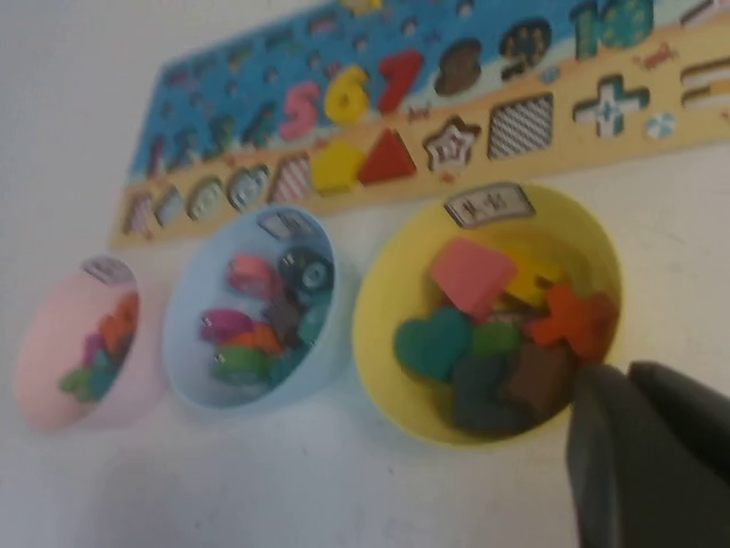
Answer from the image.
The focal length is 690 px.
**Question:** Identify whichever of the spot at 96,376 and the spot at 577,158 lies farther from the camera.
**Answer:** The spot at 96,376

